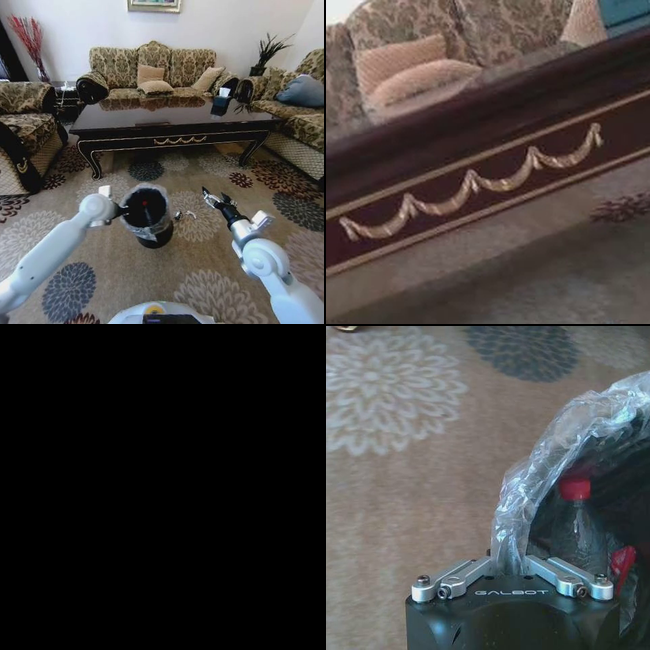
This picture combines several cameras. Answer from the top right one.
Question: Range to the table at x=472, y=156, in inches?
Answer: 34.5in

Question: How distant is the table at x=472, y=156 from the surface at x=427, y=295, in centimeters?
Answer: 68.9cm

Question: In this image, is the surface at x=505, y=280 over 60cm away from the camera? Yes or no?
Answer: yes

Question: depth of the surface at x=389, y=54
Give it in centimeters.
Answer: 253.0cm

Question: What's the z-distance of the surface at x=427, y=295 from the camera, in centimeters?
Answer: 143.6cm

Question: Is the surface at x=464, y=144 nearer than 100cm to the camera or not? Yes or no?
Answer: yes

